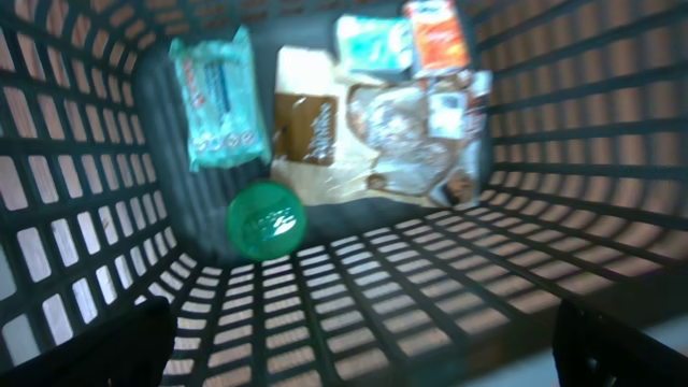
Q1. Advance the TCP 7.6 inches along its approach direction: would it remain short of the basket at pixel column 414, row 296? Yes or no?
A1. no

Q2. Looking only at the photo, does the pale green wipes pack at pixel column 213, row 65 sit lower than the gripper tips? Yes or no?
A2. no

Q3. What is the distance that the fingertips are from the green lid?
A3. around 8.1 inches

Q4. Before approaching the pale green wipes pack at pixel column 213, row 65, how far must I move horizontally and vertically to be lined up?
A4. left by 4.8 inches / up by 1.5 inches

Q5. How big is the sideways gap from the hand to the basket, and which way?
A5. right by 1.9 inches

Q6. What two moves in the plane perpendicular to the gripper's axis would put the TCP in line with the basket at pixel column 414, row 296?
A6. right by 1.9 inches / down by 3.8 inches

